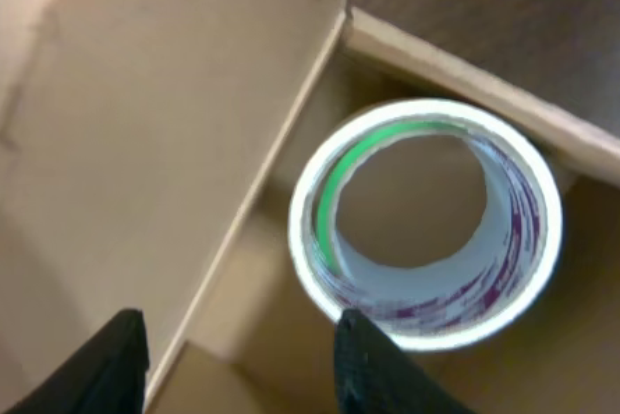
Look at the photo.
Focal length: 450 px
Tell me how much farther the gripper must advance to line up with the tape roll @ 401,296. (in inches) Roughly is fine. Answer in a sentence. Ignoring sideways offset, the tape roll @ 401,296 is ahead of the fingertips along the gripper's axis by 3 in.
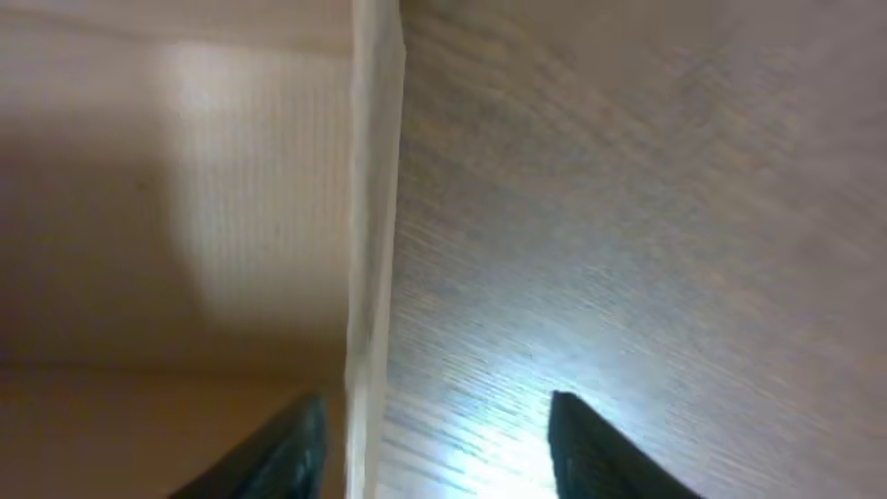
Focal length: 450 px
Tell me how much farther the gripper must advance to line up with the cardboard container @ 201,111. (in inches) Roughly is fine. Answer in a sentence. Ignoring sideways offset, the cardboard container @ 201,111 is ahead of the fingertips along the gripper's axis by 4 in.
